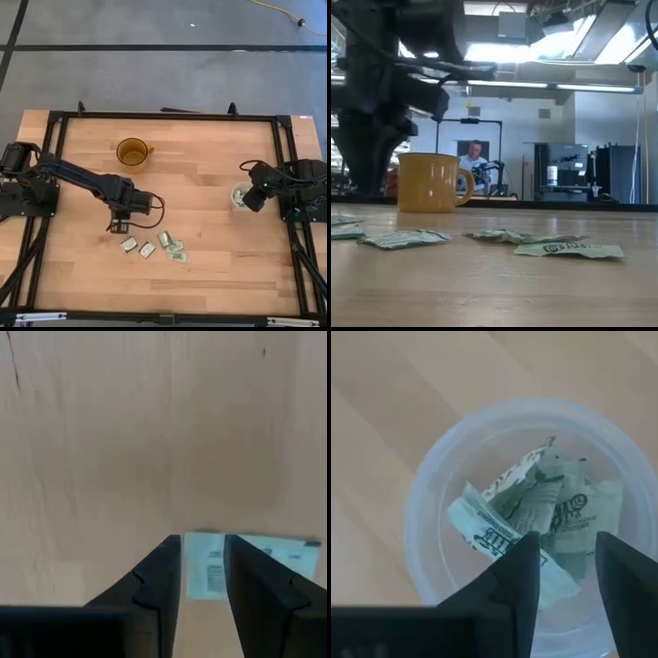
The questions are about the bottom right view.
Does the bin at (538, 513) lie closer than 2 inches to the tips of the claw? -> yep
